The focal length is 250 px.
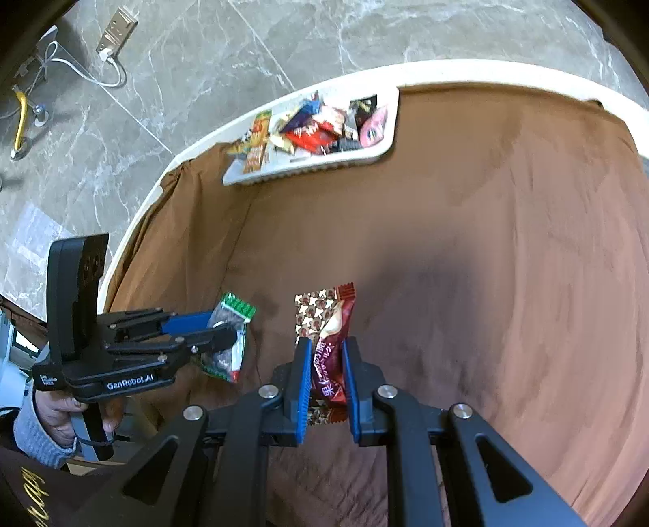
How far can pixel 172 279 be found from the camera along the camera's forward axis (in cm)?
36.2

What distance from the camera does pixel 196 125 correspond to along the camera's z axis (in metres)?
0.498

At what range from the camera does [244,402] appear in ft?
0.226

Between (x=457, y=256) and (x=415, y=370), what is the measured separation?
98mm

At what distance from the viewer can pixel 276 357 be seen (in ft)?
0.703

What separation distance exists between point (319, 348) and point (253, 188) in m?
0.328

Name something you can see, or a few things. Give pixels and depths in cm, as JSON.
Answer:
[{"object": "maroon star-printed wrapper", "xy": [329, 345], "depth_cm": 11.9}]

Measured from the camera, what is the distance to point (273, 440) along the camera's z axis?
6.2 cm

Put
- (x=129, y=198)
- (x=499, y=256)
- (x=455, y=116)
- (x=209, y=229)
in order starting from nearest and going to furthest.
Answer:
1. (x=499, y=256)
2. (x=455, y=116)
3. (x=209, y=229)
4. (x=129, y=198)

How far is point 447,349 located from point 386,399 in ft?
0.365

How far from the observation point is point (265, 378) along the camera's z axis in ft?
0.681

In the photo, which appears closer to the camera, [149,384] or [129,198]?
[149,384]

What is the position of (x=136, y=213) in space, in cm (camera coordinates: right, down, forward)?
(-54.1, -17.8, 54.9)

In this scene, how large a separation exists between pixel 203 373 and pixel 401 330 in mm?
214

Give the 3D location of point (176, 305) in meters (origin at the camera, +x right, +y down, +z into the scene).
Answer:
(-0.222, 0.044, 0.325)

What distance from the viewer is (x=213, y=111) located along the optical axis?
1.481ft

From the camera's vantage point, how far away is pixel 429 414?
67 millimetres

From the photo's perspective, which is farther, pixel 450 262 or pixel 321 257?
pixel 321 257
